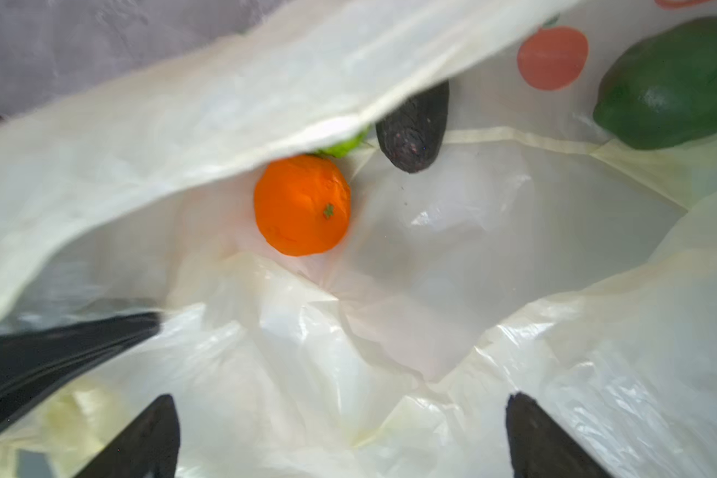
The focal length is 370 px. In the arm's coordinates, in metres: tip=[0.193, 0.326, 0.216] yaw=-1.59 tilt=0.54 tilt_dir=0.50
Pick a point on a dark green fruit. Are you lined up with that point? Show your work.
Dark green fruit: at (683, 83)
Where the gripper would land: (419, 271)
Gap right in the picture ~ 0.142 m
Gap up in the picture ~ 0.108 m
Picture right, in the arm's axes = (cos(yaw), sin(yaw)) = (cos(-1.59), sin(-1.59)) = (-0.019, -1.000)
Picture up, in the arm's axes = (-sin(yaw), cos(yaw)) = (1.000, -0.019)
Move = gap right * picture right + gap up * picture up = 0.142 * (-0.019, -1.000) + 0.108 * (1.000, -0.019) = (0.105, -0.144) m
New position = tip + move = (0.193, 0.326) + (0.105, -0.144) = (0.298, 0.182) m
Length of the move = sqrt(0.105**2 + (-0.144)**2) = 0.178 m
Lined up (within 0.02 m)? 0.178 >= 0.02, so no
